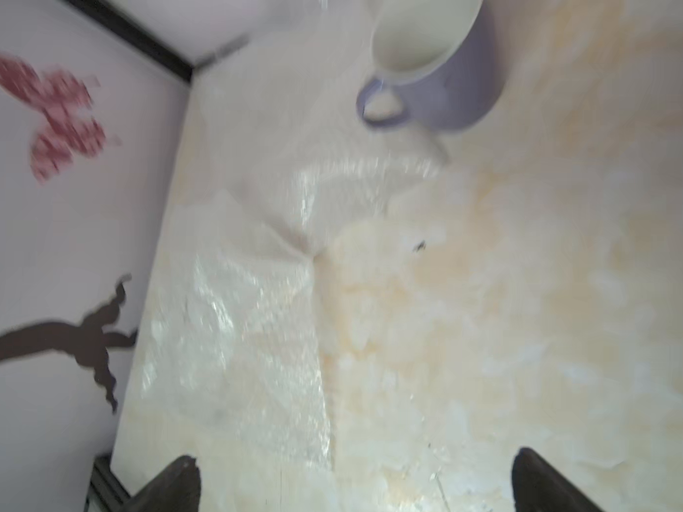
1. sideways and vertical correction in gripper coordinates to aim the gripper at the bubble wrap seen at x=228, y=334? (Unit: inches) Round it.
Move the gripper 7 inches to the left and 7 inches down.
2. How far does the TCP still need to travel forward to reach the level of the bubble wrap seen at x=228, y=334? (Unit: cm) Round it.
Around 32 centimetres to go.
